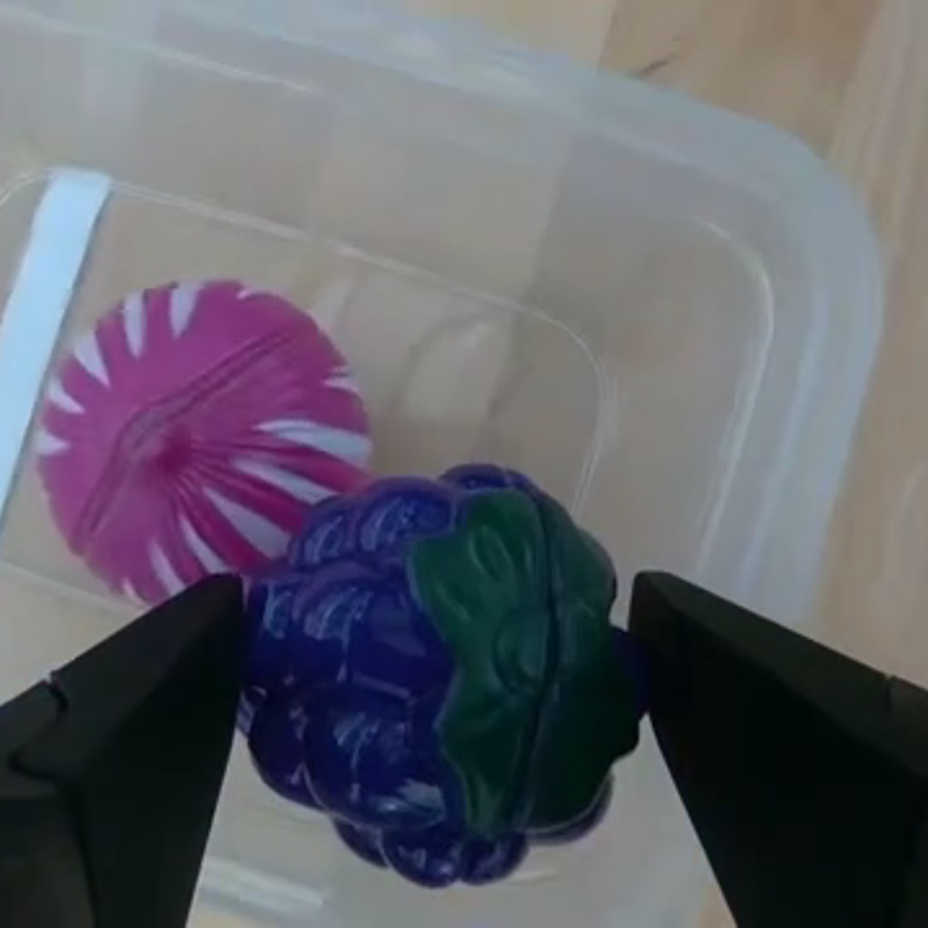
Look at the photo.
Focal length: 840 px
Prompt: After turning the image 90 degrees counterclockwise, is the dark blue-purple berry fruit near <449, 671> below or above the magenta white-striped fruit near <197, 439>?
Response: Above.

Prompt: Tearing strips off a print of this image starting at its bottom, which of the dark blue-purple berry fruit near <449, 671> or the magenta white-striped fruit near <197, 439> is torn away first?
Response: The dark blue-purple berry fruit.

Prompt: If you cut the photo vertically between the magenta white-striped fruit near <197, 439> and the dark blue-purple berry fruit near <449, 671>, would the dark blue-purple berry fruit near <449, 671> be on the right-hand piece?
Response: Yes.

